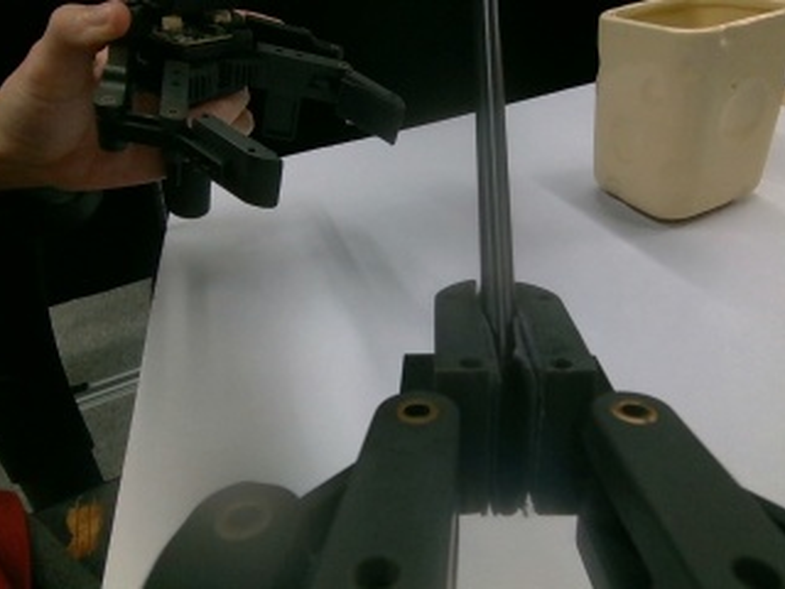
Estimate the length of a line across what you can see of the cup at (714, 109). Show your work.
True size ≈ 9.7 cm
Edges: (598, 104), (779, 112)
Size in pixels = √((779 - 598)² + (112 - 104)²) = 181 px
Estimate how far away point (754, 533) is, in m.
0.05
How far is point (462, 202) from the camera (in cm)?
37.6
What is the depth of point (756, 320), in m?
0.24
